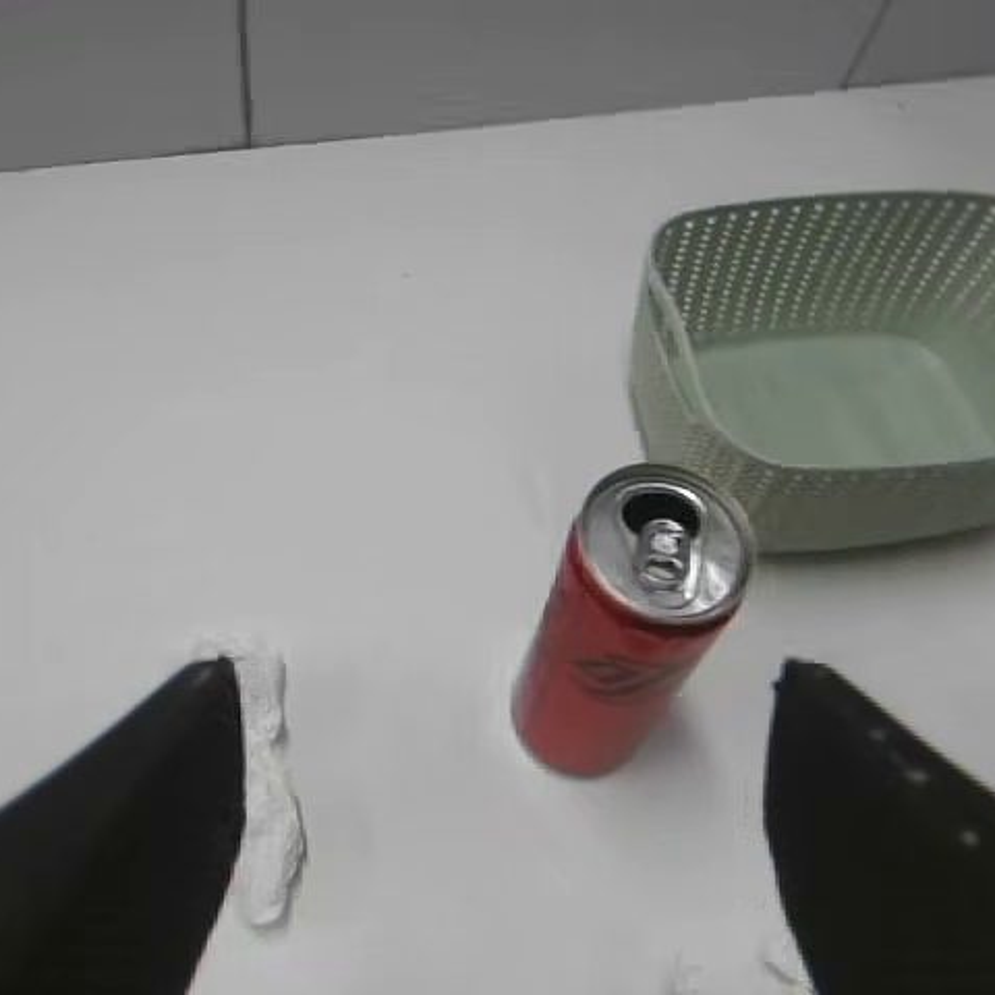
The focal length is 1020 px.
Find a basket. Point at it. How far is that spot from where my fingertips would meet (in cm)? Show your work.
Where the fingertips would meet: at (502, 731), depth ≈ 12.0 cm
Basket: at (877, 363), depth ≈ 53.6 cm
Ahead = object depth - fingertip depth = 53.6 - 12.0 = 41.6 cm
Right of the fingertips ≈ 20.4 cm
Down from the fingertips ≈ -8.4 cm
Total distance = sqrt(ahead^2 + right^2 + down^2) = sqrt(41.6^2 + 20.4^2 + (-8.4)^2) = 47.1 cm
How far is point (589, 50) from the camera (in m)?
0.606
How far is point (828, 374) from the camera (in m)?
0.528
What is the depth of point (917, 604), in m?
0.459
